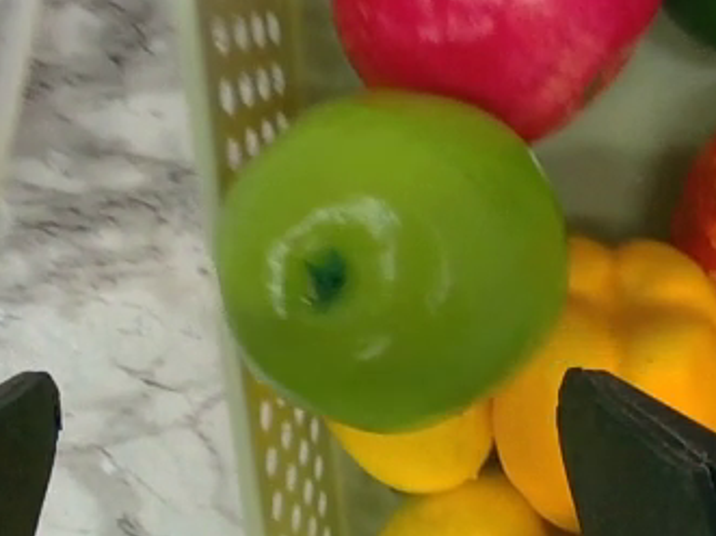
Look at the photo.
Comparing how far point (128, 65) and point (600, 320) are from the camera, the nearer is point (600, 320).
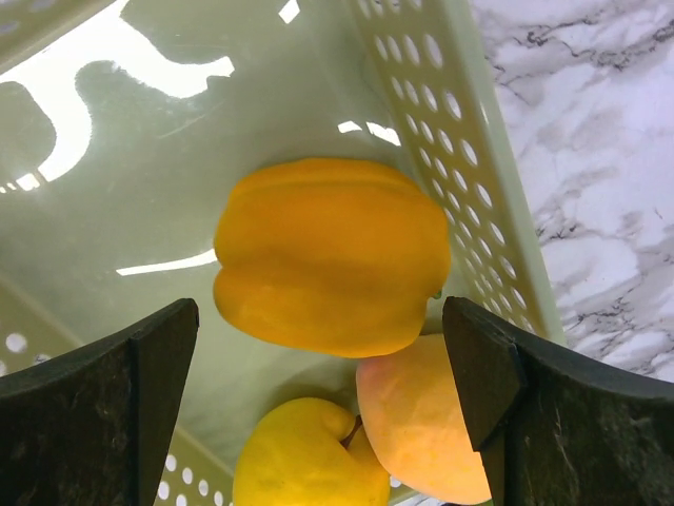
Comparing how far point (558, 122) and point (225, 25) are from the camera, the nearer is point (225, 25).
